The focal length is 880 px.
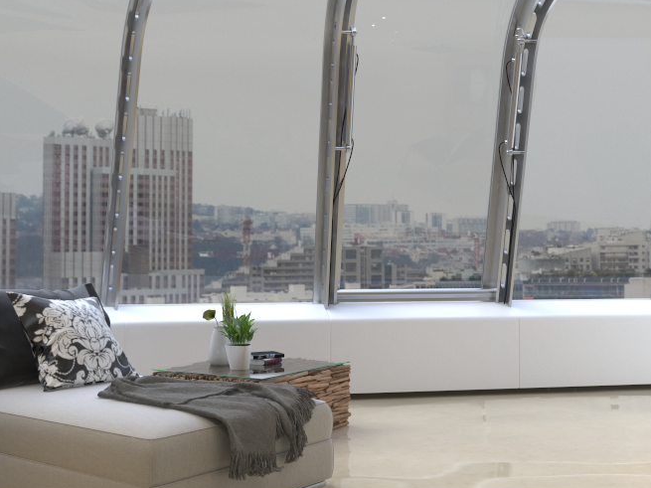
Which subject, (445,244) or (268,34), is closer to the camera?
(268,34)

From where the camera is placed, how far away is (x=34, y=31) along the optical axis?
20.1 feet

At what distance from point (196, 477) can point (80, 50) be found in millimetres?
3782

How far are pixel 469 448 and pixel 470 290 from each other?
7.83 feet

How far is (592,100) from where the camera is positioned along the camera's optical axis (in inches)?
285

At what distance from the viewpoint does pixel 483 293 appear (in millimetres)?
7373

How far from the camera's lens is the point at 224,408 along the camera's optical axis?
3.92 meters

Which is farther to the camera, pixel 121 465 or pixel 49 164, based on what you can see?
pixel 49 164

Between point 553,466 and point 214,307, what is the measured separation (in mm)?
3172

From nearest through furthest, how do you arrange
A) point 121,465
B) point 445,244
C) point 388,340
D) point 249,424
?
point 121,465, point 249,424, point 388,340, point 445,244

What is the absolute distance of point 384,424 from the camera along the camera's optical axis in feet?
19.3

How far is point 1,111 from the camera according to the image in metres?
6.15

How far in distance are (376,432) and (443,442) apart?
501 mm

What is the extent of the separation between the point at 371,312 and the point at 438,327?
549mm

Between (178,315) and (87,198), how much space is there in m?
1.12

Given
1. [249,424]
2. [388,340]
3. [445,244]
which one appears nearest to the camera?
[249,424]

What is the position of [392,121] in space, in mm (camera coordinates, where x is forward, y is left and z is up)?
(7033, -535, 980)

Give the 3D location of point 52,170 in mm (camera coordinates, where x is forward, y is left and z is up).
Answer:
(6502, 1987, 537)

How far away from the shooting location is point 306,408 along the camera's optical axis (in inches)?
166

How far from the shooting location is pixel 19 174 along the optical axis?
20.9 feet

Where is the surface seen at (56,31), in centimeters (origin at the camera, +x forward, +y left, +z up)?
(622, 188, 149)

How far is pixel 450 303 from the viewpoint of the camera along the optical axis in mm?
7288

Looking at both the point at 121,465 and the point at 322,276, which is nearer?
the point at 121,465
